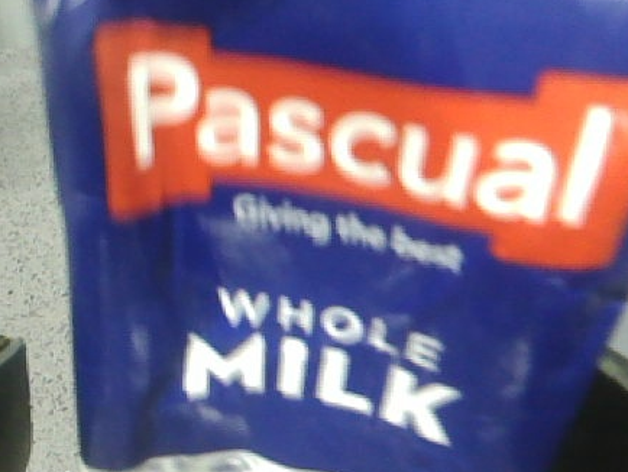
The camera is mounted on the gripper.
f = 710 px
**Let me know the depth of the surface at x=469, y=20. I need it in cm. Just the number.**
6.1

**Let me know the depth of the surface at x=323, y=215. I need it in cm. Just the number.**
7.0

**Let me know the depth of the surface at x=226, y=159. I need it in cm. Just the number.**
7.0

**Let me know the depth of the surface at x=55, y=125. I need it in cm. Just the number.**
7.3

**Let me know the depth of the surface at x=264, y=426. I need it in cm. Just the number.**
9.4

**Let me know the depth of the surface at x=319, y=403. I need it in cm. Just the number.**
8.8

